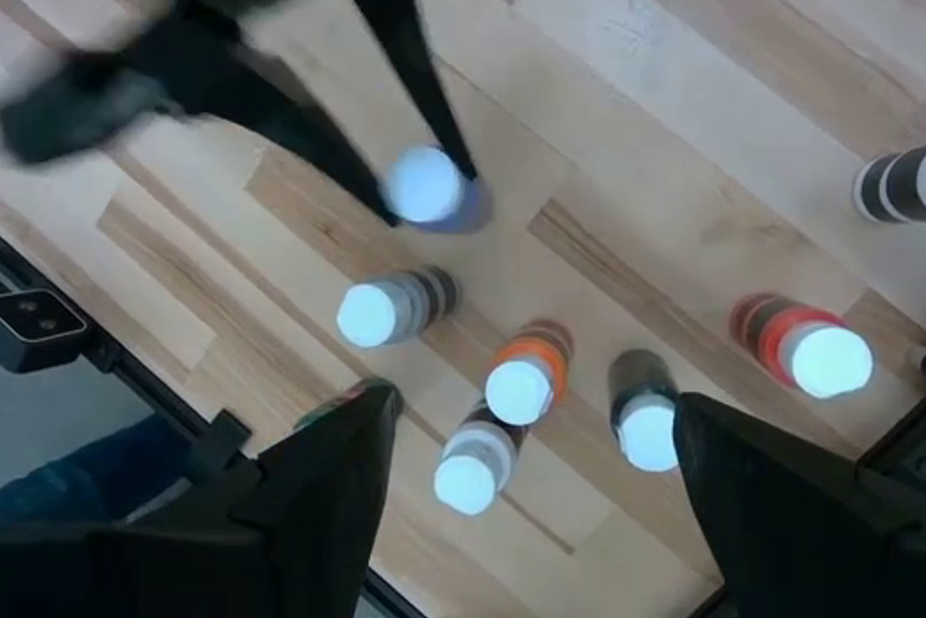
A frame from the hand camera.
<question>I need to line up with the white cap @ (424, 178). How far sideways? I need it in metres. Number only. Count right as positive.</question>
<answer>-0.03</answer>
<question>I need to line up with the white-capped paint bottle @ (394, 305). How far sideways? I need it in metres. Number only. Positive means right.</question>
<answer>-0.05</answer>
<question>How much up-down offset separates the white cap @ (424, 178) from the TCP's approach line in the tool frame? I need it in metres. Number only. Count up as positive.</question>
<answer>+0.03</answer>
